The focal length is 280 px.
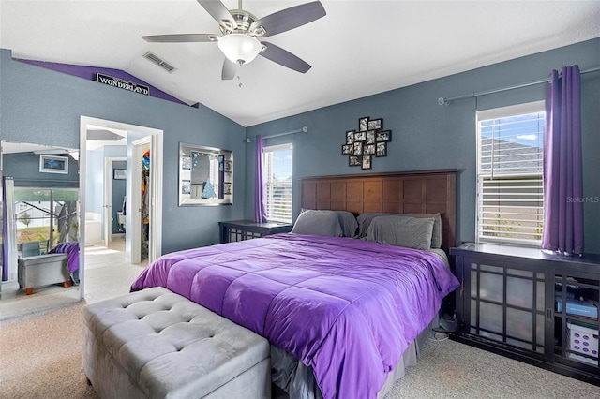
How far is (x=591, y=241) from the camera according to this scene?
92.8 inches

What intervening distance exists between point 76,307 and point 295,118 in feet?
12.6

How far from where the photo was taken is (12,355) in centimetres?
221

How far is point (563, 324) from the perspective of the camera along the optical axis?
6.86 ft

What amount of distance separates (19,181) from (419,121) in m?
4.54

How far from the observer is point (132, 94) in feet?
12.8

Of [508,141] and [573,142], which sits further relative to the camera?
[508,141]

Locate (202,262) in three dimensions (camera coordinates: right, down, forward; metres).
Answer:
(-0.77, 0.50, 2.20)

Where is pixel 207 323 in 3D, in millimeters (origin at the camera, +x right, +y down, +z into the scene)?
(-529, 712, 1601)

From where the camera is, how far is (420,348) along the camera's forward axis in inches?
93.0

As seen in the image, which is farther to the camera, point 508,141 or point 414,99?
point 414,99

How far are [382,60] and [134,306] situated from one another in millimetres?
3166

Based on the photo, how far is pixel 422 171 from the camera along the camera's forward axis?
3.22m

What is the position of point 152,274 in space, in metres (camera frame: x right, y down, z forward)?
(-1.29, 0.66, 2.43)

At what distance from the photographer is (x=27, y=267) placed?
3.17 meters

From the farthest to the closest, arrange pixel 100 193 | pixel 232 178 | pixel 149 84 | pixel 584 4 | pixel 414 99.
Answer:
pixel 100 193, pixel 232 178, pixel 149 84, pixel 414 99, pixel 584 4

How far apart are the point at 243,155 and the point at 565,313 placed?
4785mm

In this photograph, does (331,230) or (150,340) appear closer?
(150,340)

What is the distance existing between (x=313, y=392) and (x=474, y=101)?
3071 mm

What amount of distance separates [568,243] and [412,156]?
1.63 metres

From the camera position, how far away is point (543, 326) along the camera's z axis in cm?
217

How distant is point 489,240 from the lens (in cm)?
289

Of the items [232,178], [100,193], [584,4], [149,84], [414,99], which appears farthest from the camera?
[100,193]
